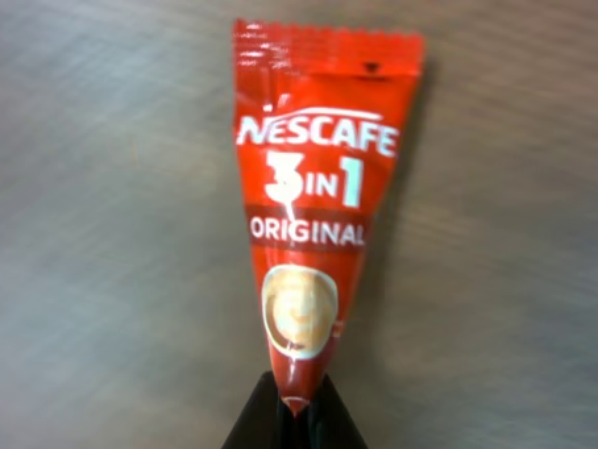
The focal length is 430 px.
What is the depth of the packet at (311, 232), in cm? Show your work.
Actual size ≈ 7.1 cm
Endpoints: (296, 414), (329, 29)
Size in pixels = √((329 − 296)² + (414 − 29)²) = 386 px
Depth = focal length × actual size ÷ size in pixels = 430 × 7.1 ÷ 386 = 7.9 cm
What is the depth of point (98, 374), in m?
0.110
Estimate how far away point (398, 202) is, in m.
0.091
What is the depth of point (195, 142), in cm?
9.5
